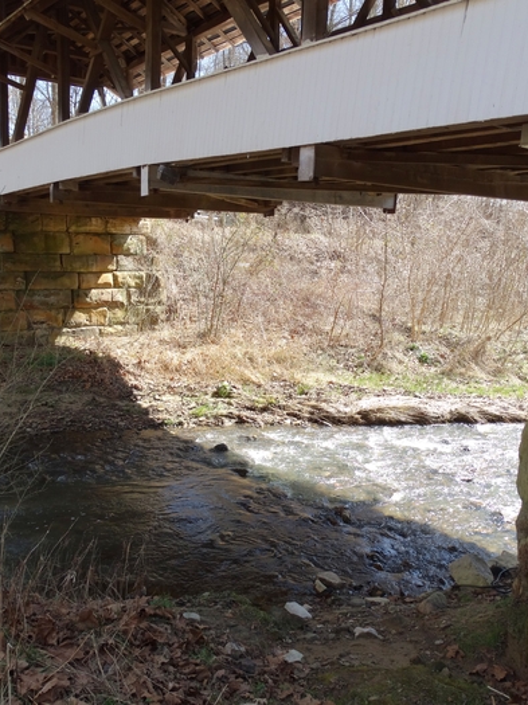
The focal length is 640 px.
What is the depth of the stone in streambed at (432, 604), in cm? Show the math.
Edge pixels: (418, 610), (446, 596)
True span ≈ 20.0 cm
Apparent span = √((446 − 418)² + (610 − 596)²) = 31 px
Depth = focal length × true span ÷ apparent span = 640 × 20.0 ÷ 31 = 412.9 cm
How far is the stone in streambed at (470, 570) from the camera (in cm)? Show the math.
Edge pixels: (448, 570), (491, 570)
True span ≈ 31.6 cm
Apparent span = 491 − 448 = 43 px
Depth = focal length × true span ÷ apparent span = 640 × 31.6 ÷ 43 = 470.3 cm
